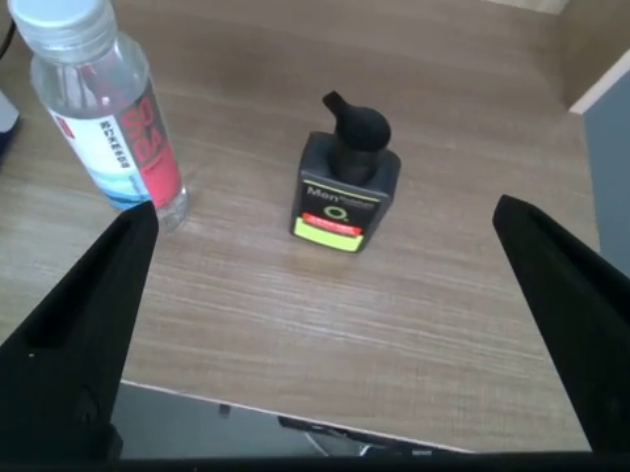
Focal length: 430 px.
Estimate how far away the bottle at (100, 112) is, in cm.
22.4
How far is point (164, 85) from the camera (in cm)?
41.3
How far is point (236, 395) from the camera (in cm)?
31.3
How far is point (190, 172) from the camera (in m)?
0.38
